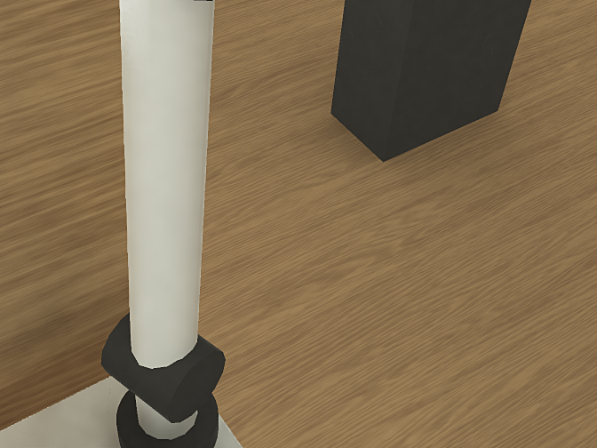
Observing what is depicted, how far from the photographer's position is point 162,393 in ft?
2.33

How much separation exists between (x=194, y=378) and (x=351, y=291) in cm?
124.4

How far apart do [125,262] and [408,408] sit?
40.25 inches

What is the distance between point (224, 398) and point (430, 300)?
525 mm

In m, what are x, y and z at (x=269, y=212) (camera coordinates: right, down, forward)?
(-0.070, -0.029, 2.100)

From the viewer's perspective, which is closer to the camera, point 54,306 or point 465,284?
point 54,306

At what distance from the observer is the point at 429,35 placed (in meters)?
2.01

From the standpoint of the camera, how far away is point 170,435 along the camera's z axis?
2.585 feet

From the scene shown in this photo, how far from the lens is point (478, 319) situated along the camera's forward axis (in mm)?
1918

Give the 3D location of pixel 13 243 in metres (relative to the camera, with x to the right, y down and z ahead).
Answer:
(-0.251, 0.017, 0.757)

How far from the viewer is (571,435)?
5.686 ft

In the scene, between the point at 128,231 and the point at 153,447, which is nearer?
the point at 128,231

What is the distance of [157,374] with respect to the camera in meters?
0.71

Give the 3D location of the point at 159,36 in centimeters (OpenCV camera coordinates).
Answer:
(-8.0, -10.8, 49.7)

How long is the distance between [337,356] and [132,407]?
3.416ft

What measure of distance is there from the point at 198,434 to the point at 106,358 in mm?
124

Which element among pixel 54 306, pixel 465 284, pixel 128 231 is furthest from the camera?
pixel 465 284

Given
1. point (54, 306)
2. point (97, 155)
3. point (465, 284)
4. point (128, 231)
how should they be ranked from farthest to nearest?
point (465, 284) → point (54, 306) → point (97, 155) → point (128, 231)

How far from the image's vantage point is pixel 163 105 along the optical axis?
1.740 ft

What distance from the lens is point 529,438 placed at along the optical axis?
172.1cm

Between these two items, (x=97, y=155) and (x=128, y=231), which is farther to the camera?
(x=97, y=155)

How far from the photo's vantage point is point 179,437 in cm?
79.5
